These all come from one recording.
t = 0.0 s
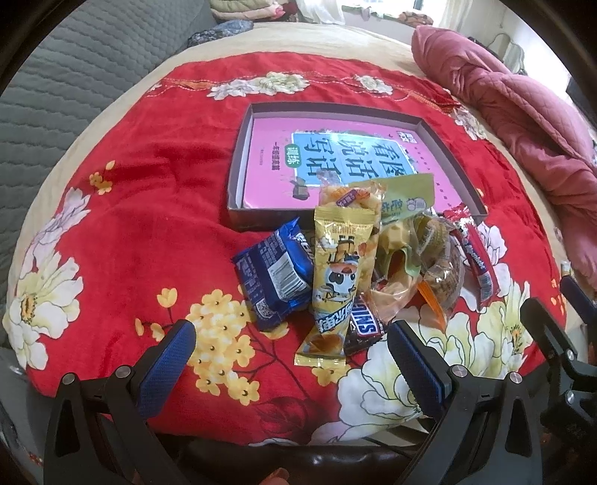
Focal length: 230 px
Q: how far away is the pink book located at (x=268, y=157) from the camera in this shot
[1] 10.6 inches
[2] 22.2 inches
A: [1] 10.6 inches
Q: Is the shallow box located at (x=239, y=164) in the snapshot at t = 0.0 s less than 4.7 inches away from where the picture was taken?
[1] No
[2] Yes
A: [1] No
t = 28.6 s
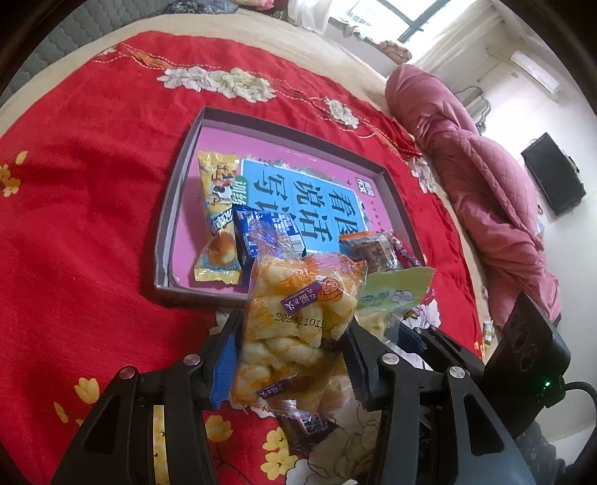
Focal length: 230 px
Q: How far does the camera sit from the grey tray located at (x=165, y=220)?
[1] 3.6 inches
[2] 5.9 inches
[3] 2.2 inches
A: [2] 5.9 inches
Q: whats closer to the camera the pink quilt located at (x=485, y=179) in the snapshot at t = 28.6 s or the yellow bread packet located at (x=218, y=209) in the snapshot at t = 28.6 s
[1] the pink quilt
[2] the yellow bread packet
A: [2] the yellow bread packet
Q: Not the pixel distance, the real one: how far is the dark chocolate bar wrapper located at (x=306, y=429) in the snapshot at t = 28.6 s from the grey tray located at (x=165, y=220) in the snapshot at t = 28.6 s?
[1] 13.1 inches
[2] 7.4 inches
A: [2] 7.4 inches
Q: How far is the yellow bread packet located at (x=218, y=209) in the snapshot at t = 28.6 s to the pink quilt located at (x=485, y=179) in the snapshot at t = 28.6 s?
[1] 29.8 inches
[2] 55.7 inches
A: [1] 29.8 inches
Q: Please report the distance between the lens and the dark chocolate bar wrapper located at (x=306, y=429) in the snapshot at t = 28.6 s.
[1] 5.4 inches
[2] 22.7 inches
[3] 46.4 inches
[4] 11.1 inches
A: [1] 5.4 inches
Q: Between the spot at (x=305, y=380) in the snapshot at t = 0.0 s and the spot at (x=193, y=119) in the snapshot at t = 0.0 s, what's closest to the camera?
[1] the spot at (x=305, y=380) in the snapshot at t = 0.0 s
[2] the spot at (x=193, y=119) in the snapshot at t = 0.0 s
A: [1] the spot at (x=305, y=380) in the snapshot at t = 0.0 s
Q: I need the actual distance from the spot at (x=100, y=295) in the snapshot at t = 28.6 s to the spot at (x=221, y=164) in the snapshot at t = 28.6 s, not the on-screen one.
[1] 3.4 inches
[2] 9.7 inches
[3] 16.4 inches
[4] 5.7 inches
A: [4] 5.7 inches
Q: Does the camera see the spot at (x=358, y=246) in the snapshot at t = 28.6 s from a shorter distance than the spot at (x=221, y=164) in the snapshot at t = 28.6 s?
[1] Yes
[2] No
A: [2] No
